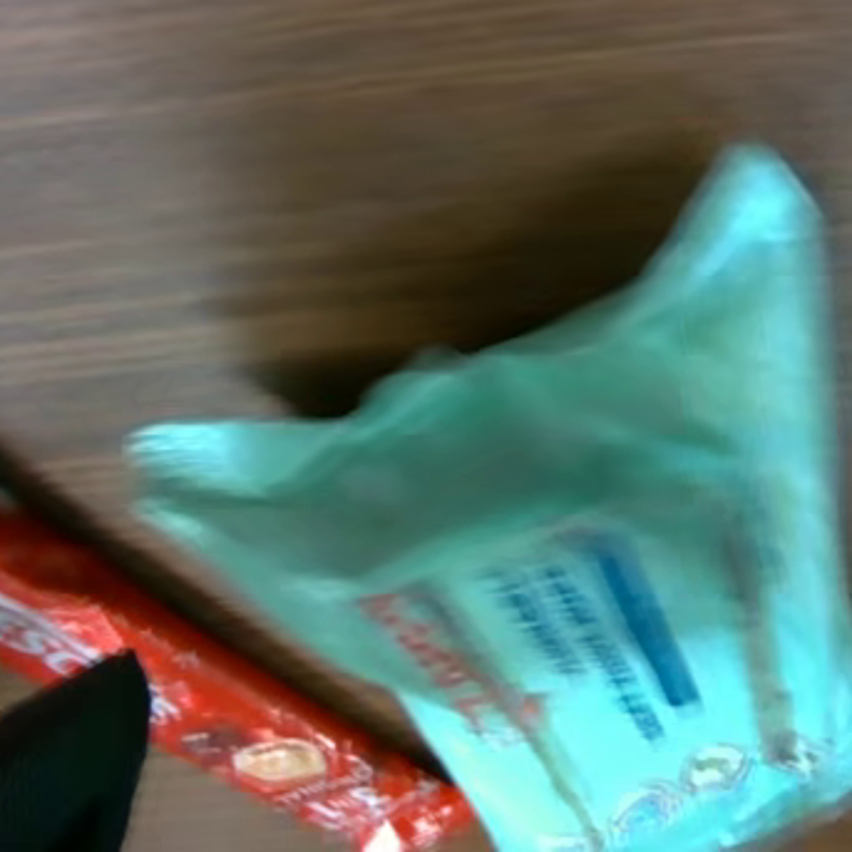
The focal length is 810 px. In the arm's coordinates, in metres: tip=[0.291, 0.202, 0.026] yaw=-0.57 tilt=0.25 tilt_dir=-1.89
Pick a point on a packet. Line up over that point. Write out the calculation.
Packet: at (537, 540)
Going straight down, the gripper lands at: (504, 606)
Offset right in the image ≈ 0.005 m
Offset up in the image ≈ 0.009 m
Image right, in the arm's axes = (cos(yaw), sin(yaw)) = (cos(-0.57), sin(-0.57)) = (0.842, -0.540)
Image up, in the arm's axes = (-sin(yaw), cos(yaw)) = (0.540, 0.842)
Move = offset right × image right + offset up × image up = 0.005 × (0.842, -0.540) + 0.009 × (0.540, 0.842) = (0.009, 0.005) m
Goal = tip + move = (0.291, 0.202) + (0.009, 0.005) = (0.300, 0.207) m
Length of the move = √(0.009² + 0.005²) = 0.010 m
Lined up already (within 0.02 m)? 0.010 < 0.02, so yes
